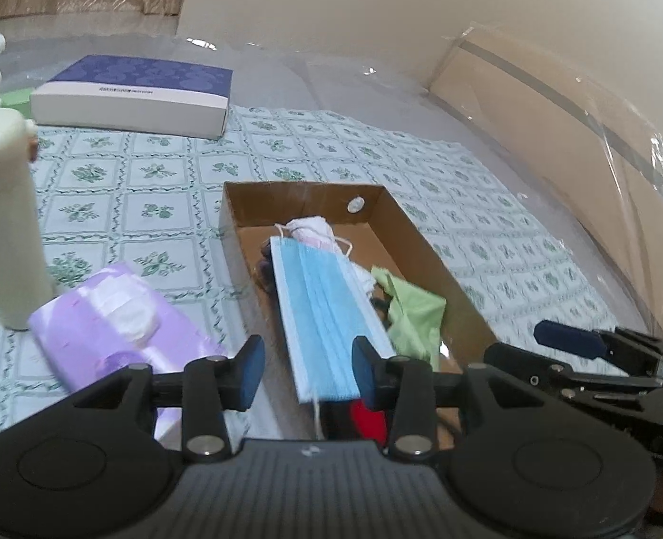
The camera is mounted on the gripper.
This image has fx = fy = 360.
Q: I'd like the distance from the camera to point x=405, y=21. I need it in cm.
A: 127.1 cm
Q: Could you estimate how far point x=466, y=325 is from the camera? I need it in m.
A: 0.351 m
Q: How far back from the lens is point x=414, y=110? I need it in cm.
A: 111.1 cm
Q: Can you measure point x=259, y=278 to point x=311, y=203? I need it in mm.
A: 128 mm
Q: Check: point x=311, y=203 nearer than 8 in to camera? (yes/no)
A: no
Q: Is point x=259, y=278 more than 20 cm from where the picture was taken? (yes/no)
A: yes
